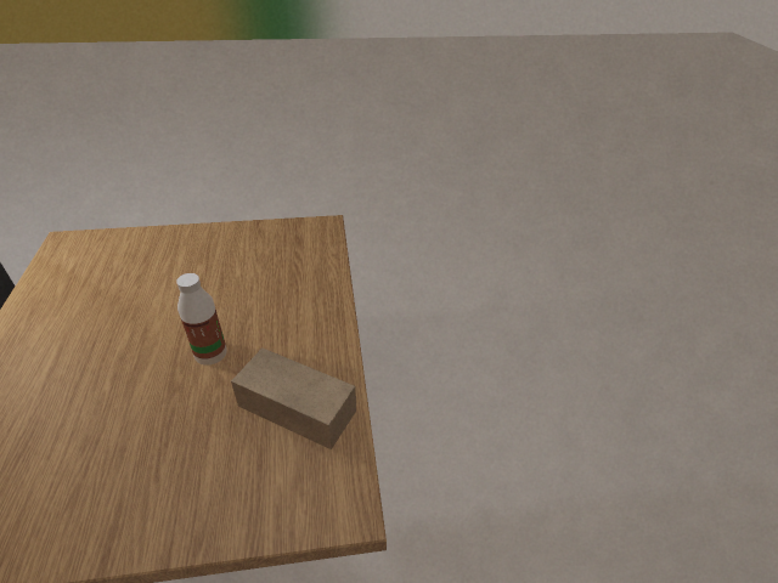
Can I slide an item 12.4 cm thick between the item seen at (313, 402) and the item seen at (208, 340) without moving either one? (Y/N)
N
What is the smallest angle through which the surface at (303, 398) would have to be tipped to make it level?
roughly 0°
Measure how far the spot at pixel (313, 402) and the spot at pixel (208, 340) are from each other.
roughly 20.8 cm
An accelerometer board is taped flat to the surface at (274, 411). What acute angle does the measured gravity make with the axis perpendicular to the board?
roughly 90°
